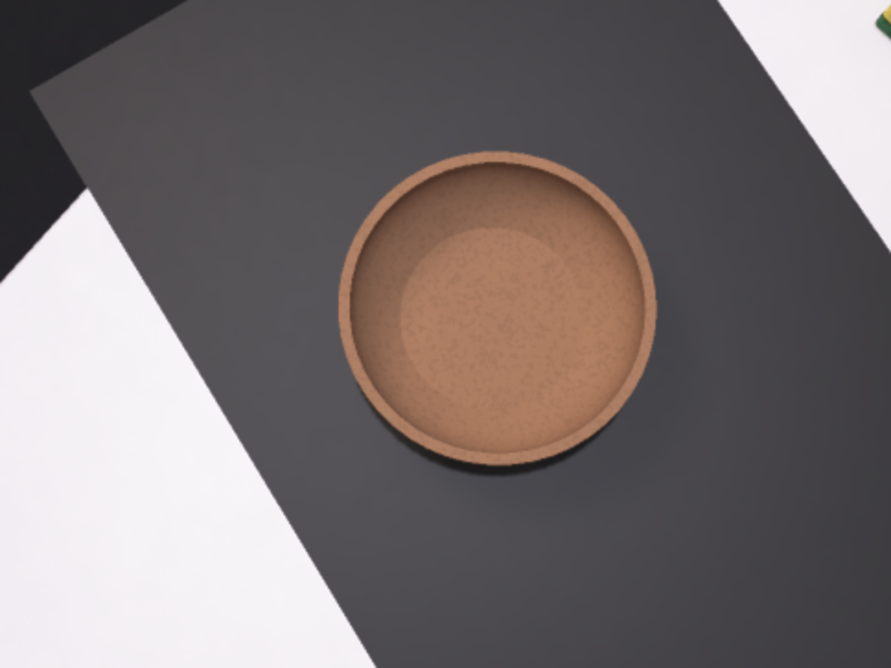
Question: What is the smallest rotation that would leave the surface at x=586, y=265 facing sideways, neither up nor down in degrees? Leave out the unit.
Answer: 57

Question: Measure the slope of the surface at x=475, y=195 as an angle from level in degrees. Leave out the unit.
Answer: 43

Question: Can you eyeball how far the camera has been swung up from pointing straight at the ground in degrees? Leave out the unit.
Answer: 10

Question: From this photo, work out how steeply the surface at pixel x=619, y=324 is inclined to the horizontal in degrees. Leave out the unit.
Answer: 47

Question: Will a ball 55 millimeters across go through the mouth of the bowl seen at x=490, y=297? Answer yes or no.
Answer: yes

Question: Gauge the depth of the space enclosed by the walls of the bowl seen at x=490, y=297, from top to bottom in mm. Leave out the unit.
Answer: 24

